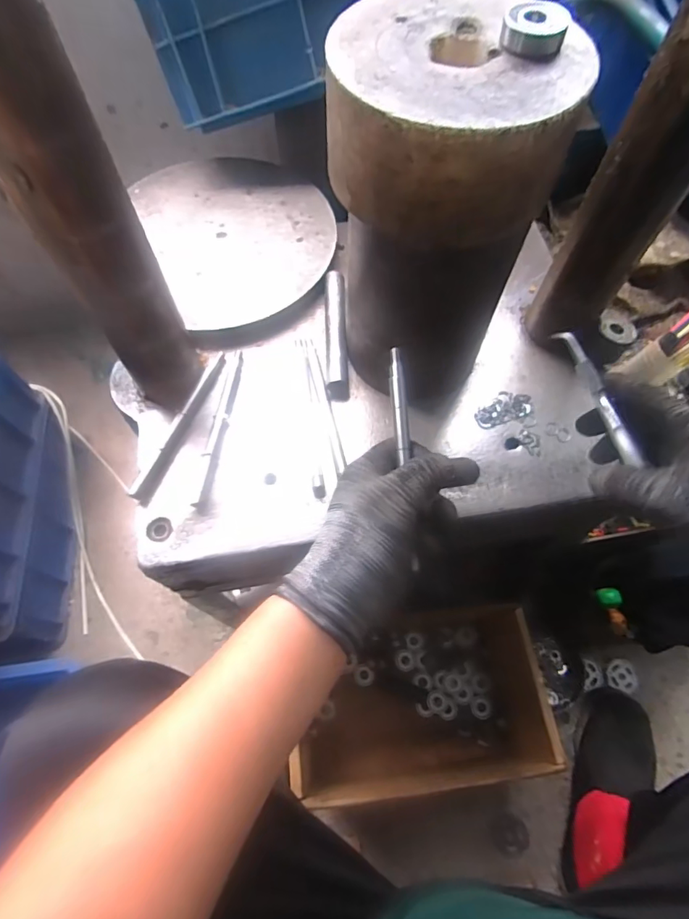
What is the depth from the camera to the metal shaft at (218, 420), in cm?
44.6
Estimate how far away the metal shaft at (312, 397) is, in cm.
44.9
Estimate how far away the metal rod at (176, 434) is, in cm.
44.4
